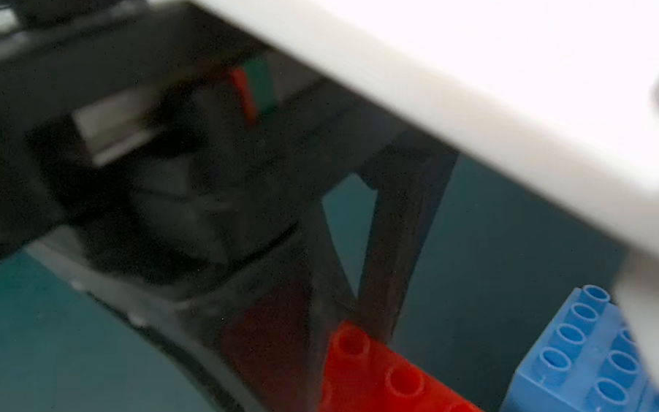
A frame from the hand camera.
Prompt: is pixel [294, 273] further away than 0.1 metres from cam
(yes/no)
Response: No

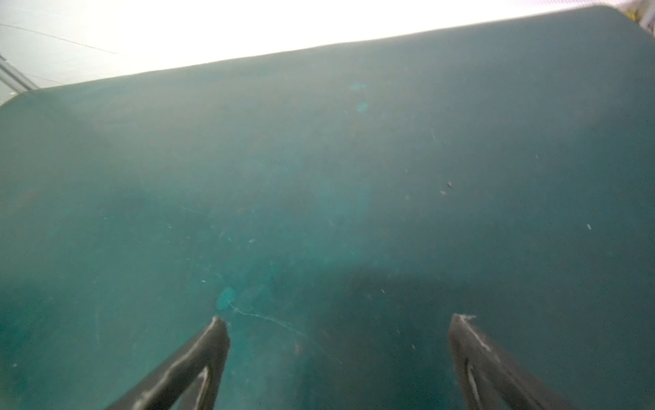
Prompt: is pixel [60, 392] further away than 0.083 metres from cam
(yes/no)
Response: Yes

